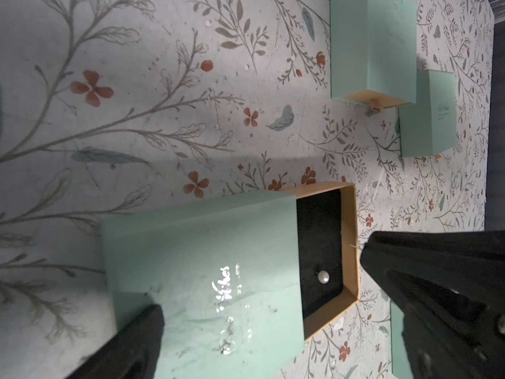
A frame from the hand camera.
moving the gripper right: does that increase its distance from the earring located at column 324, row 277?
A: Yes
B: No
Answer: B
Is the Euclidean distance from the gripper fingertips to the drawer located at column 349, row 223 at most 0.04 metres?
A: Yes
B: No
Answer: B
